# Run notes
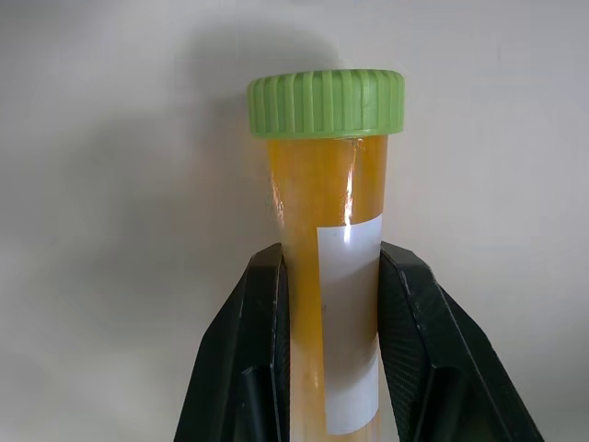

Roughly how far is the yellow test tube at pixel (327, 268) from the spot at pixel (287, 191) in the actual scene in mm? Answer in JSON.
{"result_mm": 19}
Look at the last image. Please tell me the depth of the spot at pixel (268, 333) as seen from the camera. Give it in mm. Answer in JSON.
{"result_mm": 64}
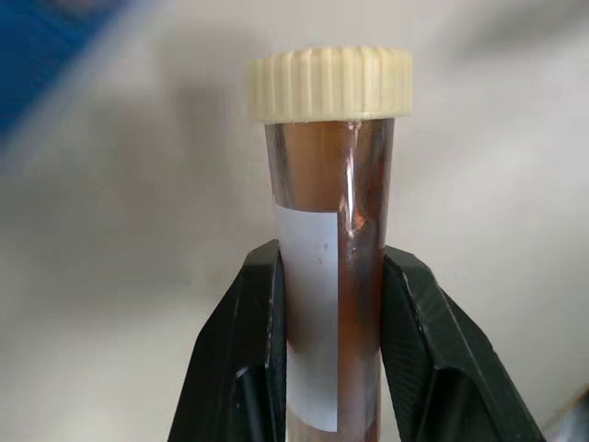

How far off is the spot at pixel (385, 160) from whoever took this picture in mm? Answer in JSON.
{"result_mm": 74}
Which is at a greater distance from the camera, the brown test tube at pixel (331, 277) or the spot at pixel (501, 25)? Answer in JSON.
{"result": "spot at pixel (501, 25)"}
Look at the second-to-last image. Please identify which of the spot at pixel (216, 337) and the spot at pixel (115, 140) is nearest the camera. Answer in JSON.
{"result": "spot at pixel (216, 337)"}
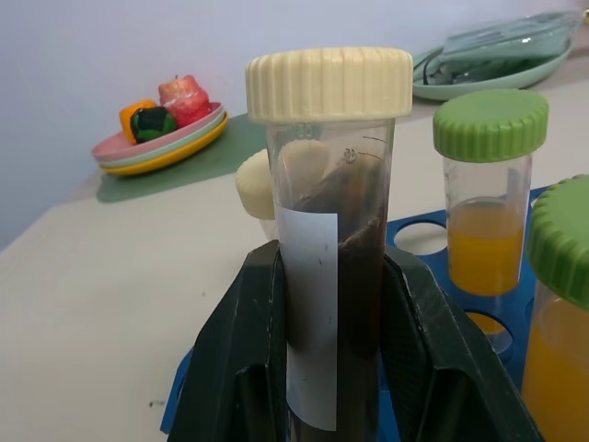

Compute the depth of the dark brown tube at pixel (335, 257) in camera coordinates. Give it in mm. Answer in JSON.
{"result_mm": 72}
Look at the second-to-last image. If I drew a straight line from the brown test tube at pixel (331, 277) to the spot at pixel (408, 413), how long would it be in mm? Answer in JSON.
{"result_mm": 29}
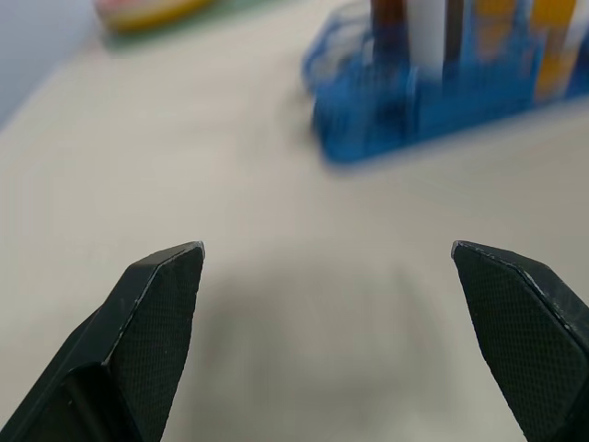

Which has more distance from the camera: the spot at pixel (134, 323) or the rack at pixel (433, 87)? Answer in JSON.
{"result": "rack at pixel (433, 87)"}
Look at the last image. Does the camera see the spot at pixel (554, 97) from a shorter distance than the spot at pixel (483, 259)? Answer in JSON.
{"result": false}
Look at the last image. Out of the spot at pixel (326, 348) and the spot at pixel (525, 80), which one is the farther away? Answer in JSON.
{"result": "spot at pixel (525, 80)"}
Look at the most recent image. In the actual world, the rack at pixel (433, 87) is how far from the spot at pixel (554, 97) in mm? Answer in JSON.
{"result_mm": 80}
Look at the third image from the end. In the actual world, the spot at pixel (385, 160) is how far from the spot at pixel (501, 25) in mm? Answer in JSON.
{"result_mm": 110}
